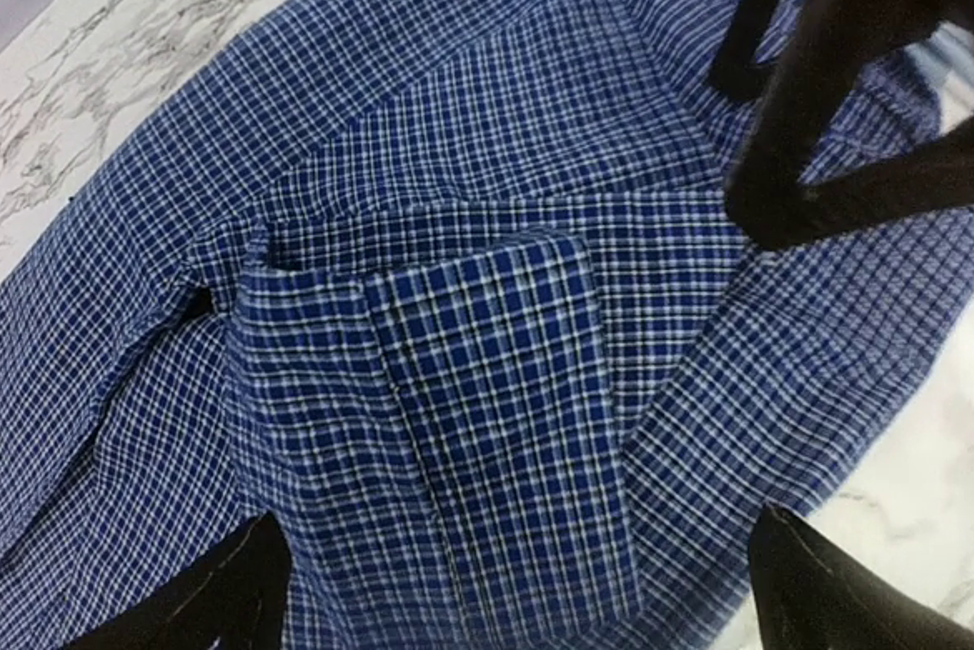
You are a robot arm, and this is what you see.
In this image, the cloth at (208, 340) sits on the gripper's left.
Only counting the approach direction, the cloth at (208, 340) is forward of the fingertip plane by 0.087 m.
